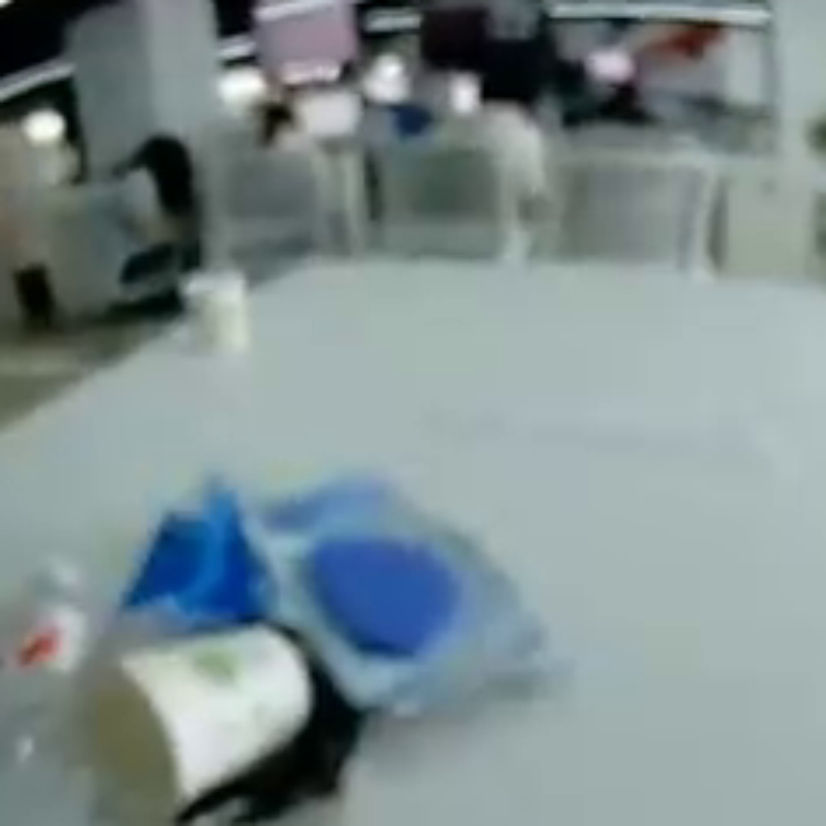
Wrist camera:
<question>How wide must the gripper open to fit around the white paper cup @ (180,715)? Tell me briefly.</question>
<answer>6.0 cm wide.</answer>
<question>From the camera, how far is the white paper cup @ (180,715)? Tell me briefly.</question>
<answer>27.0 cm or so.</answer>
